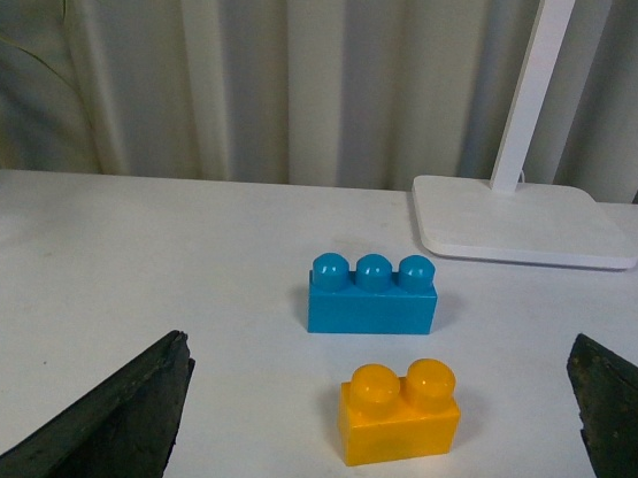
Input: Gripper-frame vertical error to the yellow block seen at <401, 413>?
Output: Down 12.8 centimeters
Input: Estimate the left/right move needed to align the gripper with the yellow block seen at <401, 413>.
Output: Right 2.8 centimeters
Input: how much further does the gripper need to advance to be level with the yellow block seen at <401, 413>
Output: 9.6 centimeters
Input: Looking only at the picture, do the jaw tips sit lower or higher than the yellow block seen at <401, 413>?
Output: Higher
